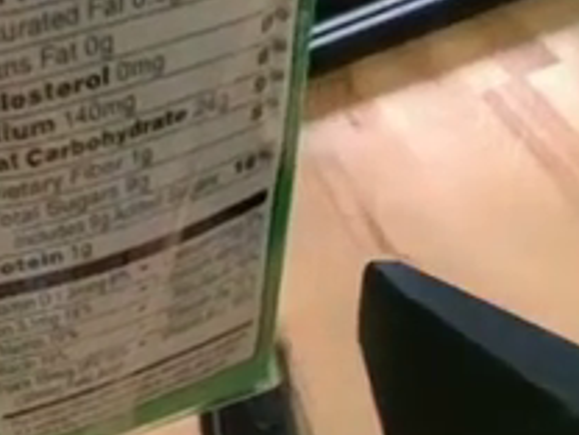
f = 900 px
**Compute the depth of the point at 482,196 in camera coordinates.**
Looks like 45.7 centimeters.

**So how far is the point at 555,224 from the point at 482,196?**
I'd say 3.5 centimeters.

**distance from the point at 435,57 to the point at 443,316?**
Roughly 46.1 centimeters.

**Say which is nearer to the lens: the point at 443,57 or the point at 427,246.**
It looks like the point at 427,246 is nearer.

